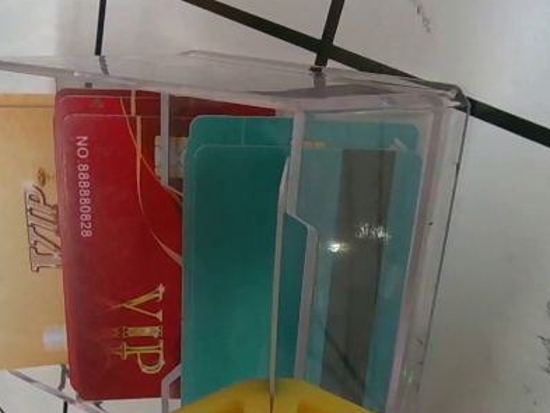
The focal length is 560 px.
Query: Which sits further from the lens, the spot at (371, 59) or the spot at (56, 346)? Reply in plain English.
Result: From the camera's viewpoint, the farther of the spot at (56, 346) and the spot at (371, 59) is the spot at (56, 346).
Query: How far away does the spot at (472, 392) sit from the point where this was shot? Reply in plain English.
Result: The spot at (472, 392) sits 15.0 cm from the camera.
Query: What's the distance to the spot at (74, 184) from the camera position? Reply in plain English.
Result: In camera coordinates, the spot at (74, 184) has a depth of 13.8 cm.
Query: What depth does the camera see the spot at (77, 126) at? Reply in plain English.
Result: The camera is separated from the spot at (77, 126) by 13.4 cm.
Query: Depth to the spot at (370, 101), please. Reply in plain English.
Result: The camera sees the spot at (370, 101) at a depth of 13.2 cm.
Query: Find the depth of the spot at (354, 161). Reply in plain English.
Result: In this image, the depth of the spot at (354, 161) is roughly 12.8 cm.
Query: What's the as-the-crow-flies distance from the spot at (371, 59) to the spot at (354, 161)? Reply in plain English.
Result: The spot at (371, 59) and the spot at (354, 161) are 3.4 cm apart.
